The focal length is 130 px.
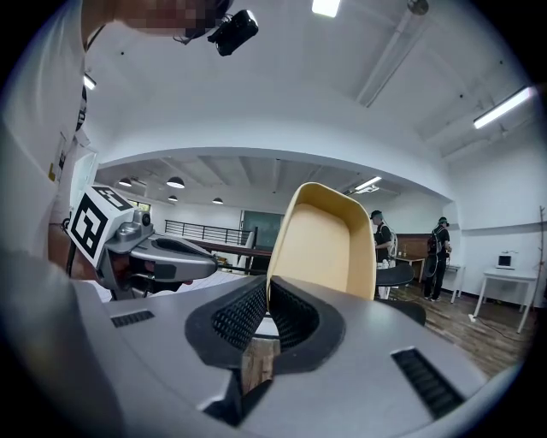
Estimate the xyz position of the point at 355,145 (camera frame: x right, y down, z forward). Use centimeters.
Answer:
(115.6, -93.9, 144.6)

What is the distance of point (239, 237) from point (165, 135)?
5951 millimetres

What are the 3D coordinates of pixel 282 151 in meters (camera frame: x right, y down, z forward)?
(0.149, -0.755, 1.453)

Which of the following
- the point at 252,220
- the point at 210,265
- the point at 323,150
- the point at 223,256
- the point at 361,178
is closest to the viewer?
the point at 210,265

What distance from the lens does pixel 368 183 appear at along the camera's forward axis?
10.686 feet

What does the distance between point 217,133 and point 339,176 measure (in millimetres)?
4402

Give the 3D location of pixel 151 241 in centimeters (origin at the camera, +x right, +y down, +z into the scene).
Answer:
(-17.0, 3.9, 14.5)

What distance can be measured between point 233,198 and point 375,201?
665.7cm

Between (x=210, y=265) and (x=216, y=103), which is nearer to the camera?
(x=210, y=265)

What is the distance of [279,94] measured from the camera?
1507mm

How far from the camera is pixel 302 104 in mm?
1503

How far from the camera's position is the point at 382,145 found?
1454mm

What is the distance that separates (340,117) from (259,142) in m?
1.293

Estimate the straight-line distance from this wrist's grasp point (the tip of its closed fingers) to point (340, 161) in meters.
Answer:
1.769

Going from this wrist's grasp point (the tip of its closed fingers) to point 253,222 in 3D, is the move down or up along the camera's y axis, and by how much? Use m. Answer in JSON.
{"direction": "down", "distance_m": 0.388}

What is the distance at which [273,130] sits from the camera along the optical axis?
1.462m

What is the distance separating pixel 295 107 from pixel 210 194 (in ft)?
20.788

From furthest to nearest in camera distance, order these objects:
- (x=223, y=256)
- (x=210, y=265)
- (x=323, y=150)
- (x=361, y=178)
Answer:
(x=223, y=256) > (x=361, y=178) > (x=323, y=150) > (x=210, y=265)

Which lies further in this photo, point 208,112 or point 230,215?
point 230,215

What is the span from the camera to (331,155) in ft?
4.677

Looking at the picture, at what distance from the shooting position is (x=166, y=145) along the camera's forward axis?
145.9 centimetres

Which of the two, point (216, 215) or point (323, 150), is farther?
point (216, 215)

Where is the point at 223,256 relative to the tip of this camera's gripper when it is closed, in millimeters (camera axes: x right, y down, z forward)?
(-2330, 2024, 6015)

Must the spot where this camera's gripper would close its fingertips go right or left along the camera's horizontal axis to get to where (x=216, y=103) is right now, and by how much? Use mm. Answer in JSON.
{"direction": "left", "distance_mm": 787}

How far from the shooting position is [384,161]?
1421 millimetres

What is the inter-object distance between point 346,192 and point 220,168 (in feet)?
16.610

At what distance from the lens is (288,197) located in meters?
6.853
